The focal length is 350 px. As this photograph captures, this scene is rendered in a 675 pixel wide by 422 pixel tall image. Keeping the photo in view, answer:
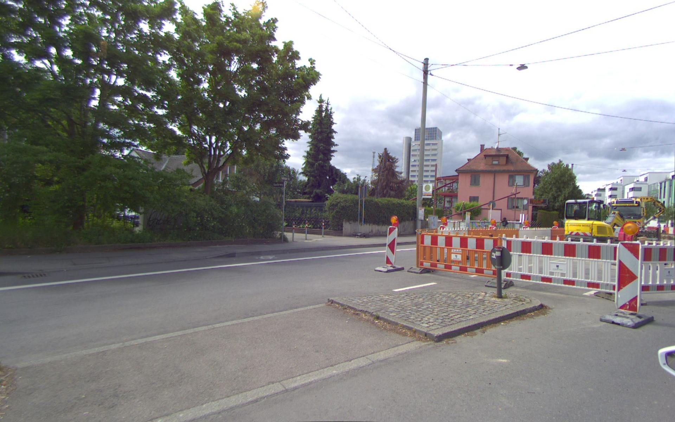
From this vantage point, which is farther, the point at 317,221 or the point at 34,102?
the point at 317,221

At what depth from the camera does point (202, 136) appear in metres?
17.2

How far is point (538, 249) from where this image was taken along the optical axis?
737 cm

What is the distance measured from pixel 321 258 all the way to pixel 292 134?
6.11m

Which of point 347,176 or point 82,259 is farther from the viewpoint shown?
point 347,176

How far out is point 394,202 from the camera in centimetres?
2271

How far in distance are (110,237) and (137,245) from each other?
35.0 inches

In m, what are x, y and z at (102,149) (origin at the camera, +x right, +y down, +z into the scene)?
(-7.30, -1.88, 10.65)

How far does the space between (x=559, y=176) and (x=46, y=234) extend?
63344 millimetres

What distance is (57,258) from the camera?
923cm

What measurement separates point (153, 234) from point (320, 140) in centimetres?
1537

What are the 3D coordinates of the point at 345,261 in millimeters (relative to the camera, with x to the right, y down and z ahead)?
(161, 1406, 10576)

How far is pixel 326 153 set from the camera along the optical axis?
25845 mm

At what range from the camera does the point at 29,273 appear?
7.76m

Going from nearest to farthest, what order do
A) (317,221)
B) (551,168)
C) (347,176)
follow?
(317,221) → (347,176) → (551,168)

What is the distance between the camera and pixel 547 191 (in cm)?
5653

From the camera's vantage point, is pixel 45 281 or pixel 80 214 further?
pixel 80 214

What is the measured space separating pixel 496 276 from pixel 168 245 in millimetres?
10556

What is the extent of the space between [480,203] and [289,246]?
39186mm

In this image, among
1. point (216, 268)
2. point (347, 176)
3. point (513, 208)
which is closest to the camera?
point (216, 268)

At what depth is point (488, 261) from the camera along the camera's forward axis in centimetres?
624

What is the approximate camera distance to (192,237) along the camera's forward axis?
13.1m

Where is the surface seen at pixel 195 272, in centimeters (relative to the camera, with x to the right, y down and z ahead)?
(-346, 134, 828)
